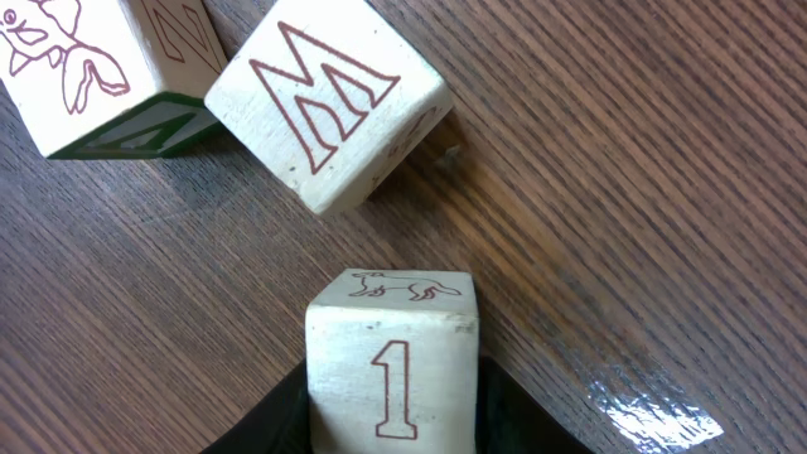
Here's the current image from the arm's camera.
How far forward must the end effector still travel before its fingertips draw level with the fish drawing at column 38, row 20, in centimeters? 0.7 cm
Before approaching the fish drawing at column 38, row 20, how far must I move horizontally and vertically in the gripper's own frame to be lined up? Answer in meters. left by 0.063 m; up by 0.074 m
